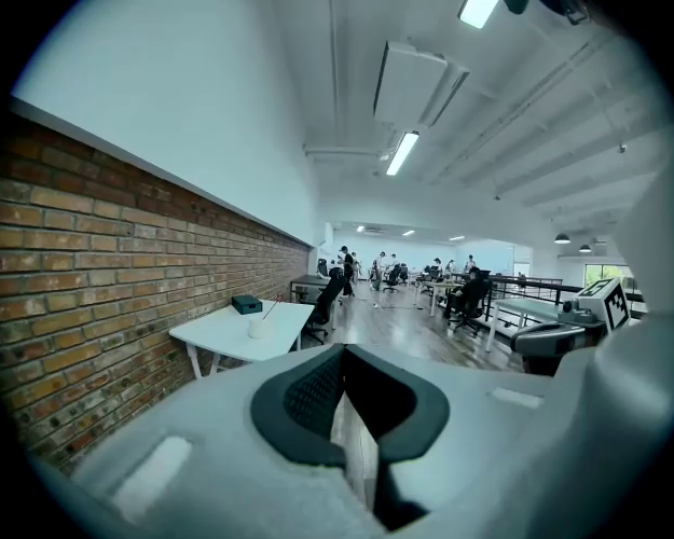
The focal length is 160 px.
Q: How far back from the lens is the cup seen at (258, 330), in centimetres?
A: 67.7 centimetres
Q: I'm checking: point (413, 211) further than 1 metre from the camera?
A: yes
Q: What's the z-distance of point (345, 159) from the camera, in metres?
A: 2.701 metres
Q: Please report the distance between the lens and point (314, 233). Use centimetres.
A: 348.4 centimetres
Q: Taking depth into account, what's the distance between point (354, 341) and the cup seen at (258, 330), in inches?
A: 70.8 inches
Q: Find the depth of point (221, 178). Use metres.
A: 0.694 metres
